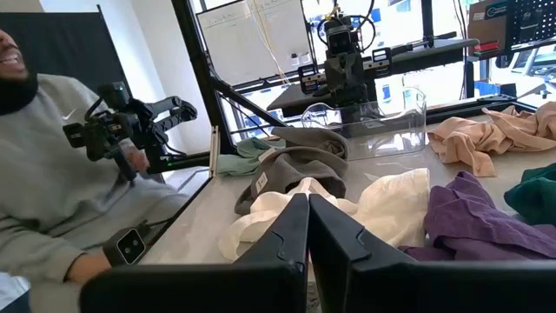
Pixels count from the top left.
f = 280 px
How far do I need to slide sideways to line up with the dark green towel at (532, 196)? Right 255 millimeters
which direction should the robot hand go, and how much, to face the purple cloth towel at (475, 234) straight on Right 153 millimeters / down 89 millimeters
Could you work out how far sideways the hand needs to shift to line up with the grey towel at (314, 156)? Right 42 millimeters
How much more forward travel do the fingers need to be level with the purple cloth towel at (475, 234)? Roughly 105 millimeters
fingertips to the grey towel at (314, 156), forward component along the tool axis only? Roughly 361 millimeters
Along the viewing direction, how far away is the dark green towel at (532, 196)? Roughly 299 millimeters
